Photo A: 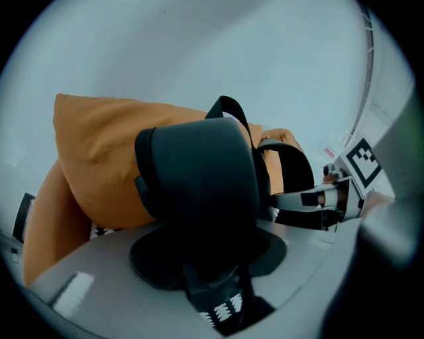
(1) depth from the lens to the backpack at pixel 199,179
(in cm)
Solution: 5.8
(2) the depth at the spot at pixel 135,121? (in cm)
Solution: 13.6
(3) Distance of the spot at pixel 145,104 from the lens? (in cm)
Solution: 15.4
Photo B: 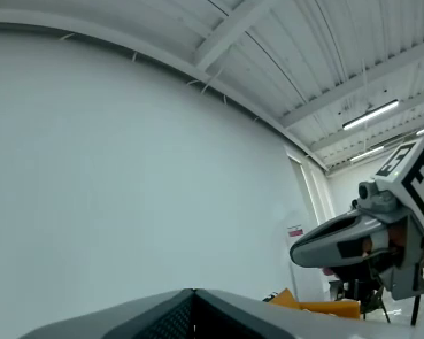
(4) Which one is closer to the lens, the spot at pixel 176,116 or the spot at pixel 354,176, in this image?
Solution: spot at pixel 176,116
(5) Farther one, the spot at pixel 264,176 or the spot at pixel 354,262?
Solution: spot at pixel 264,176
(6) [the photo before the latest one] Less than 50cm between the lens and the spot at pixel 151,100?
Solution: Yes.
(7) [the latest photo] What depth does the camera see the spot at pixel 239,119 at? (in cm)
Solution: 230.2
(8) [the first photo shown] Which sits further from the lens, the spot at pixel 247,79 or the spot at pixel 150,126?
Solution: spot at pixel 247,79
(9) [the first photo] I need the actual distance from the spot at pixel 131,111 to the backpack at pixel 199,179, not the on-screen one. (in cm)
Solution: 18.6
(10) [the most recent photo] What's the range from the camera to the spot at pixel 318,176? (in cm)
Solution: 515.6
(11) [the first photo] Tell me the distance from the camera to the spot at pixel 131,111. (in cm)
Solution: 13.1
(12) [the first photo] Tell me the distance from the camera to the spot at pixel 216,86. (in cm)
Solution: 26.2
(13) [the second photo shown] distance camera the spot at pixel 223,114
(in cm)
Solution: 202.5
